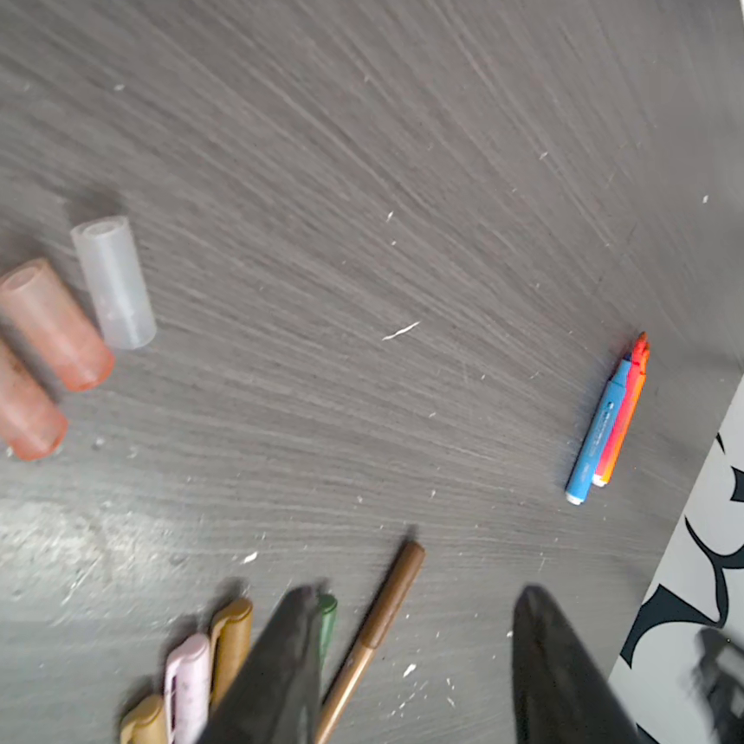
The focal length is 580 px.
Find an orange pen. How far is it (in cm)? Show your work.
Pixel: (643, 346)
Edge pixels: (601, 486), (647, 338)
Span in the image = √((647 − 601)² + (486 − 338)²) = 155 px
True span ≈ 12.3 cm
Depth = focal length × true span / span in the image = 580 × 12.3 / 155 = 46.0 cm
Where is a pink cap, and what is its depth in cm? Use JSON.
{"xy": [30, 292], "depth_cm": 15.7}
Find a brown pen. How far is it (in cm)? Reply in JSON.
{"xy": [411, 556], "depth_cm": 33.3}
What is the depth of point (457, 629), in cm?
41.6
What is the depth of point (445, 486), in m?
0.350
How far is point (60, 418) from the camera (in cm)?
17.5
